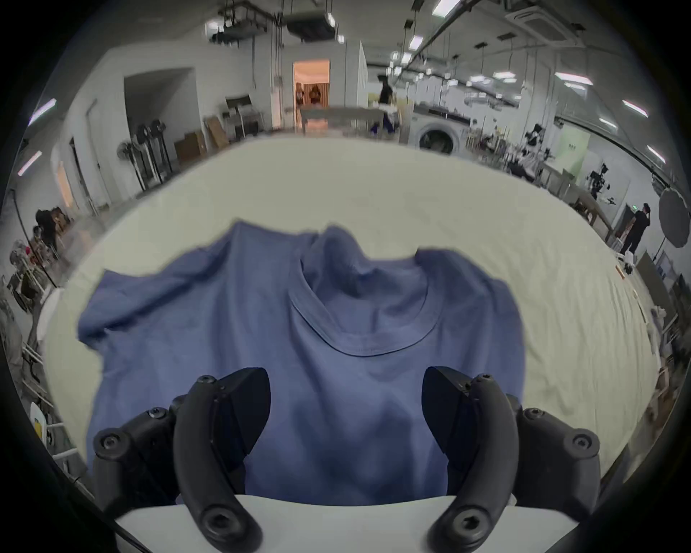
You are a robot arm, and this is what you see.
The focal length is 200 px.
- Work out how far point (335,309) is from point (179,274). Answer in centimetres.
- 16.1 cm
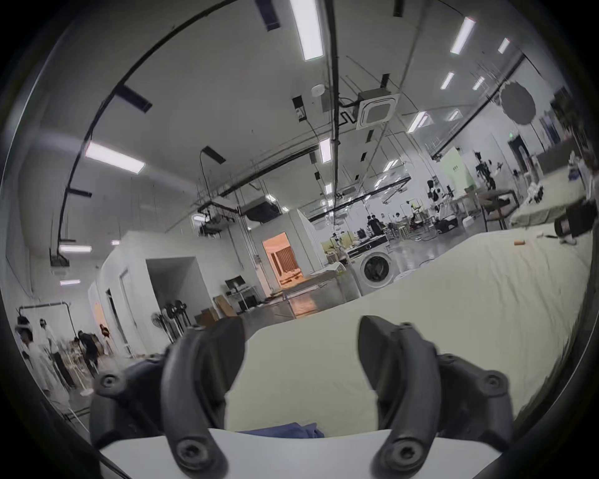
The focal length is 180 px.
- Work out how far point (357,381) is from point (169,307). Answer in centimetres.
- 387.4 cm
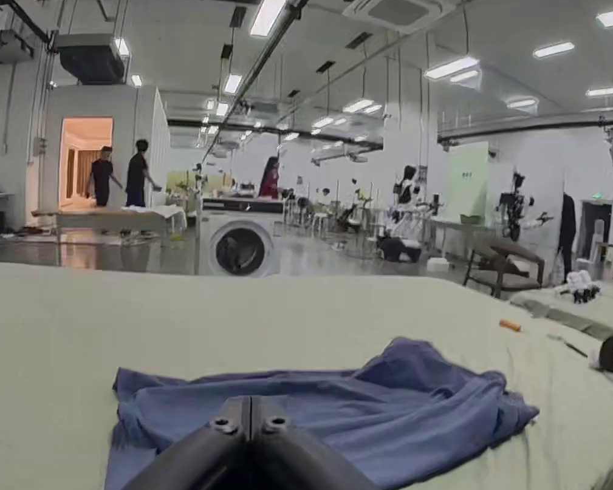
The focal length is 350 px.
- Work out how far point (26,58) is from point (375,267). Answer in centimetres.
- 723.2 cm
